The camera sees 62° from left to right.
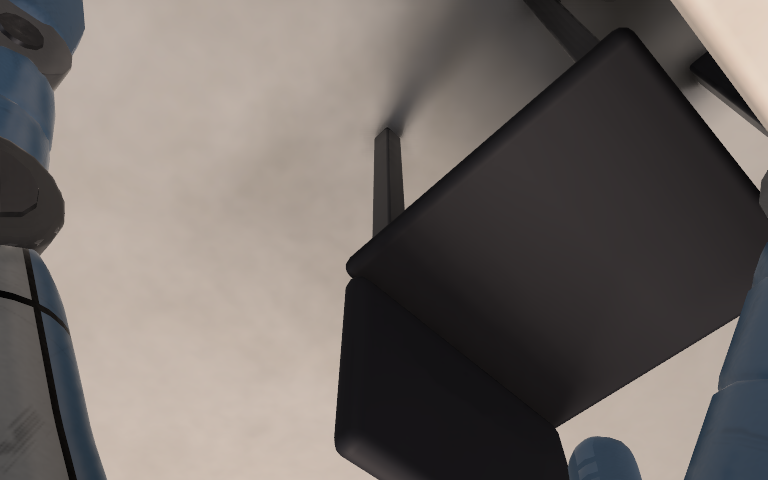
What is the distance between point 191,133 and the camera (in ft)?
4.243

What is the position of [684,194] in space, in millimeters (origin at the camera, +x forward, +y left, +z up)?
(838, -390, 59)

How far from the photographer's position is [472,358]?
99.0 centimetres

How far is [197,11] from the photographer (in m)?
1.167

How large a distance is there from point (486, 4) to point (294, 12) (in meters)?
0.347

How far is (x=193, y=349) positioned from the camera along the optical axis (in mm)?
1600

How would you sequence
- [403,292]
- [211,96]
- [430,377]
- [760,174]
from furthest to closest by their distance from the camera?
[760,174] → [211,96] → [403,292] → [430,377]

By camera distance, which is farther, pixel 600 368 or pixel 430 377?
pixel 600 368

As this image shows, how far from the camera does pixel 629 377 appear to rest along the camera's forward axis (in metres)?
1.013

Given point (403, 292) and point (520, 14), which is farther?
point (520, 14)

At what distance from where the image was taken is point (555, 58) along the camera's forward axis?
1.215 metres

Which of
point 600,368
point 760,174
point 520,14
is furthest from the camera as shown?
point 760,174

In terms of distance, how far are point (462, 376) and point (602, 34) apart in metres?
0.700

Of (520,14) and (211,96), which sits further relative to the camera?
(211,96)

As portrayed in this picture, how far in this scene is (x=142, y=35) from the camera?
1189mm

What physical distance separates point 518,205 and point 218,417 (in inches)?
47.18

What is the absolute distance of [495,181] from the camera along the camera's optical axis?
0.827m

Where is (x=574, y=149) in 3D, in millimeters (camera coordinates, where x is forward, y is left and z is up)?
(804, -237, 113)

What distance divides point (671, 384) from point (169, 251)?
4.242 feet

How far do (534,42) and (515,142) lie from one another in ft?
1.591

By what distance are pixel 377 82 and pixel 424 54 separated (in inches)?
4.07

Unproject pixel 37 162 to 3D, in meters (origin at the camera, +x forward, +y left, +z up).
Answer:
(0.066, 0.036, 0.008)

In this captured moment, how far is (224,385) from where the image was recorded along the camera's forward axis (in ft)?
5.467
